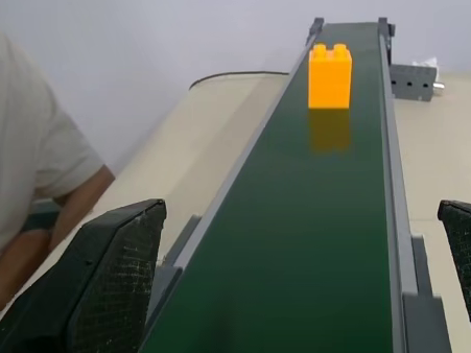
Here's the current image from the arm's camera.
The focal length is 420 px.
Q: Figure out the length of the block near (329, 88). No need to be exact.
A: Maybe 40 mm.
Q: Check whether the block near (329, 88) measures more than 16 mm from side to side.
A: yes
